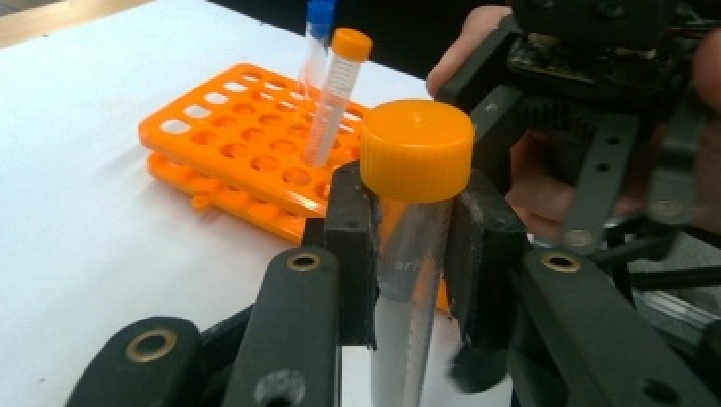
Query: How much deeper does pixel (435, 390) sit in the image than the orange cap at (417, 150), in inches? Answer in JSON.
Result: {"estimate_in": 5.9}
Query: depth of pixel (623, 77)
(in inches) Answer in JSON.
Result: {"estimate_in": 4.7}
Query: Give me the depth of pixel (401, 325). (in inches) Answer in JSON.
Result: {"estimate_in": 4.2}
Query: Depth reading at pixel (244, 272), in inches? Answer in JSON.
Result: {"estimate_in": 10.4}
